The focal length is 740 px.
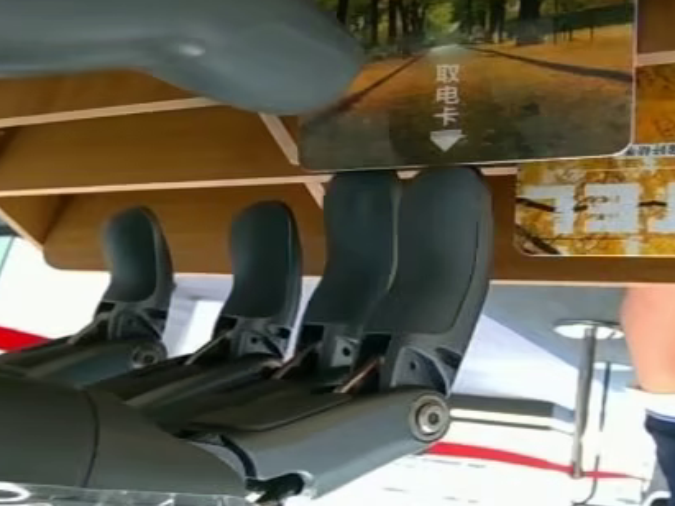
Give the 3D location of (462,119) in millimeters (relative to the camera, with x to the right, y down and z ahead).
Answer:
(24, -26, 144)

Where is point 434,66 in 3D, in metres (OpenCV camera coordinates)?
(0.019, -0.037, 0.146)

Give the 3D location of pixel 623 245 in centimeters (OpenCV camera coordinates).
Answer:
(6.1, -0.2, 15.6)

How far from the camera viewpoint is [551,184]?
163mm

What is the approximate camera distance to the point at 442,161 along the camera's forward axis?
14.5cm

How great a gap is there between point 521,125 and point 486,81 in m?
0.011

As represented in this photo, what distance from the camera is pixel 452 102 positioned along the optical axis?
145 mm

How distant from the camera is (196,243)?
0.783 ft

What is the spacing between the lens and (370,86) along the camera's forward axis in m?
0.152

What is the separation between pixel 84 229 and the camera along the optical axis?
0.246m

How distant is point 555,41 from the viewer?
0.137 meters

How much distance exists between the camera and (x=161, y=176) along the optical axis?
197 millimetres

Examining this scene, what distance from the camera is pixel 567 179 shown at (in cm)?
16.2
